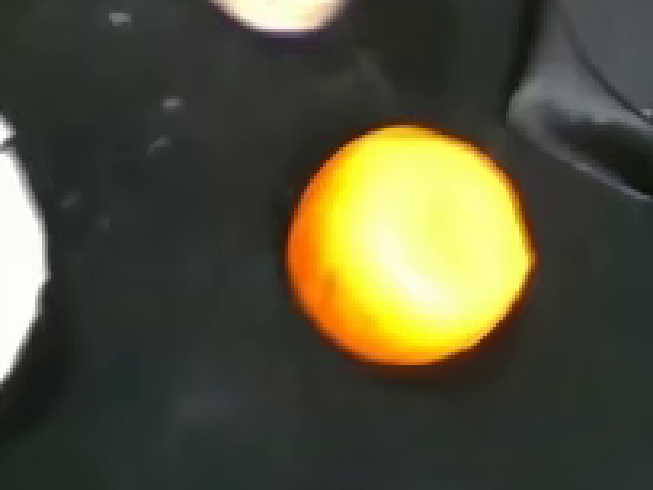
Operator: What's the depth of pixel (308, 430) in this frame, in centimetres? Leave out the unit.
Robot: 33.5
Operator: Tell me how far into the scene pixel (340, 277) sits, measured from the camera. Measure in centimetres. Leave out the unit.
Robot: 32.4
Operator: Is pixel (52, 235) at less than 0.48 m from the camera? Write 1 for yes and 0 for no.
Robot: 1
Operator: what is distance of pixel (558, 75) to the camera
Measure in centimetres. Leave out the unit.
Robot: 40.8
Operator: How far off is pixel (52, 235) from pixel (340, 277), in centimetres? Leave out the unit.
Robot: 9.1
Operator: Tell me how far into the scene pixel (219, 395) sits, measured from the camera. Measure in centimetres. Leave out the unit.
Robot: 32.7
